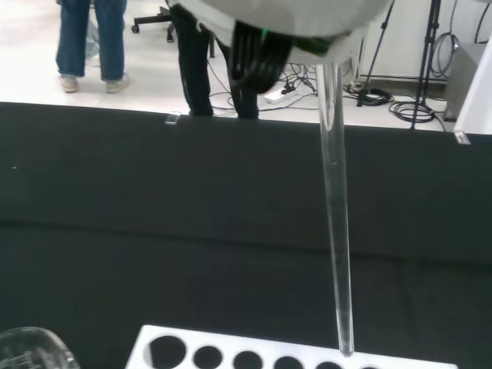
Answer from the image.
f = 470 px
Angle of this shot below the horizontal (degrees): 34 degrees
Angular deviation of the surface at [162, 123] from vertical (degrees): 90 degrees
